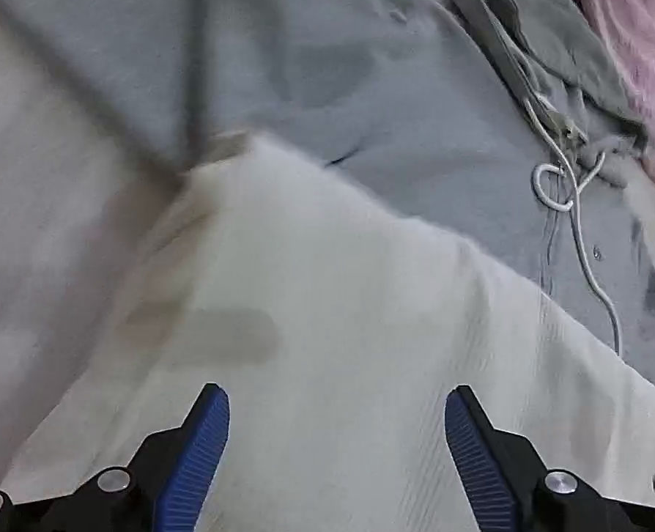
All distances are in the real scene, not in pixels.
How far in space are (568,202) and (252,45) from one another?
0.302 metres

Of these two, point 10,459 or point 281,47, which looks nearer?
point 10,459

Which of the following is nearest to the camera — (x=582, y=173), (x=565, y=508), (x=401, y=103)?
(x=565, y=508)

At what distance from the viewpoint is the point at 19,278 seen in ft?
0.555

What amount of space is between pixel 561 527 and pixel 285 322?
133mm

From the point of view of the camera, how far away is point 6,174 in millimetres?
173

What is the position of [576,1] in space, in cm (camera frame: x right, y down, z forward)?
(37.5, -40.9, 52.2)

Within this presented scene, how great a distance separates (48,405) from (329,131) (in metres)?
0.203

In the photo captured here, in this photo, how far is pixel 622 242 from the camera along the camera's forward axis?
1.364ft

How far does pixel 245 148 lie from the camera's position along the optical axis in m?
0.190

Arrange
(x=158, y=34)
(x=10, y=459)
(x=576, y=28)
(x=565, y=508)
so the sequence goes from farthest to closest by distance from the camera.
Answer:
(x=576, y=28) → (x=158, y=34) → (x=10, y=459) → (x=565, y=508)

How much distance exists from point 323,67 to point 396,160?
73mm

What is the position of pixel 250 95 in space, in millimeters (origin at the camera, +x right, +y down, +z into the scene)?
(-42, -91, 227)

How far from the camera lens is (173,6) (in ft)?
0.726

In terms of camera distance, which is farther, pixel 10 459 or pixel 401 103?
pixel 401 103

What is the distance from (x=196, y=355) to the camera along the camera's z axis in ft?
0.536

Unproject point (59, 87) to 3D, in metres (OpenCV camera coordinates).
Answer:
(-0.140, -0.094, 0.192)

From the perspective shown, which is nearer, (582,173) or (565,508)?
(565,508)

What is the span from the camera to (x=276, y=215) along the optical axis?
0.600ft

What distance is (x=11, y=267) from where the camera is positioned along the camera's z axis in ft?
0.553

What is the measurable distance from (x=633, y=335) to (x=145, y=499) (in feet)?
1.571

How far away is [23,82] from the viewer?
0.182 meters

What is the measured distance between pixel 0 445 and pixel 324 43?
0.286 meters
